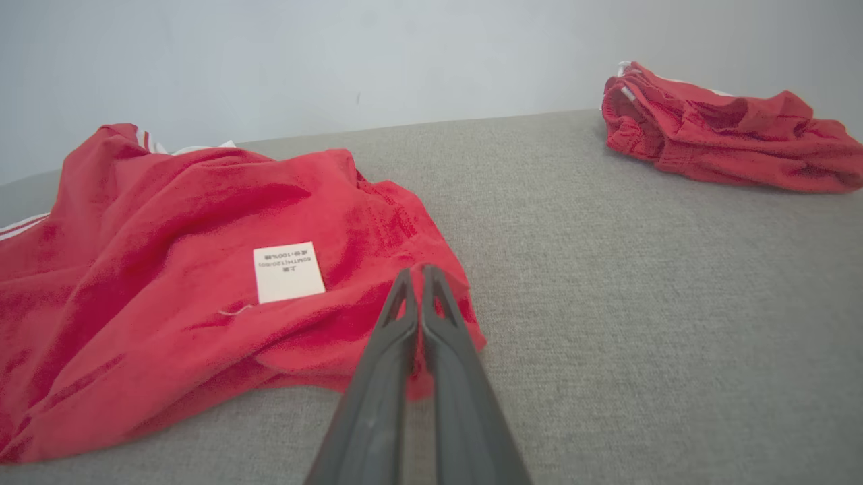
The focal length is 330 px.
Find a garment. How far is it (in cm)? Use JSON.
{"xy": [711, 135], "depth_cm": 21.0}
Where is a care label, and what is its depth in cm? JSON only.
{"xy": [288, 280], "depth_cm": 14.3}
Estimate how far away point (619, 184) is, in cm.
23.2
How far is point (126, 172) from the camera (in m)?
0.23
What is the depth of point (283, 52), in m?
0.50
